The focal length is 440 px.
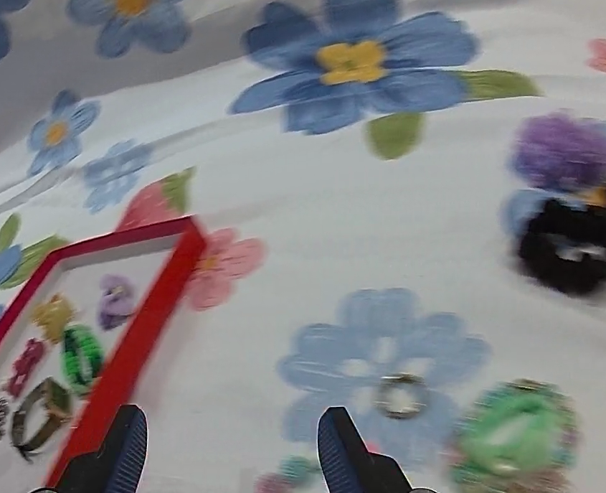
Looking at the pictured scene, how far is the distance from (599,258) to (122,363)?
0.962ft

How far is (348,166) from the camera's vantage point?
35.9 cm

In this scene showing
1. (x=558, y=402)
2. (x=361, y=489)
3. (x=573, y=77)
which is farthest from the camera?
(x=573, y=77)

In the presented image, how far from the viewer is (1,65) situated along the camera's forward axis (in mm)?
524

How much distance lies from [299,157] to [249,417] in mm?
239

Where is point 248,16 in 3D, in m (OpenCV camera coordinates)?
(-0.057, -0.292, 0.503)

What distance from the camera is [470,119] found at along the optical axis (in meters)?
0.358

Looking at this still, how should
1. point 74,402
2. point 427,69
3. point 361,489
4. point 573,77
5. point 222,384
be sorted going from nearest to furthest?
point 361,489 < point 222,384 < point 74,402 < point 573,77 < point 427,69

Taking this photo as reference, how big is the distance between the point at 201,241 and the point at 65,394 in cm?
16.0

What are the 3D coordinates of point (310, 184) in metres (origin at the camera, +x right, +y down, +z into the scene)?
(0.007, -0.051, 0.360)

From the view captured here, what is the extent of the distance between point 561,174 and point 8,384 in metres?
0.464

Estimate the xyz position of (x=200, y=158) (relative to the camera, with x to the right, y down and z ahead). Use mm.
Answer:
(-104, -93, 446)

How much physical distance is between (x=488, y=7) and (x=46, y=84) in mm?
615

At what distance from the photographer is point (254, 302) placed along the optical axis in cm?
29.1

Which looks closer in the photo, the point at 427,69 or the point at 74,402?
the point at 74,402

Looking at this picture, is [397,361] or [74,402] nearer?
[397,361]

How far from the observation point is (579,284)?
210mm

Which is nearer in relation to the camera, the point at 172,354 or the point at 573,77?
the point at 172,354

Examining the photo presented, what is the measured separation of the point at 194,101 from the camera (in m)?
0.526

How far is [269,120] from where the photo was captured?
449mm

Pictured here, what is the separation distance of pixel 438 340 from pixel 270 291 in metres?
0.118

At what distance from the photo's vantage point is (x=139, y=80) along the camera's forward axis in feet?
1.801

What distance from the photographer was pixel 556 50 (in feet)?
1.301
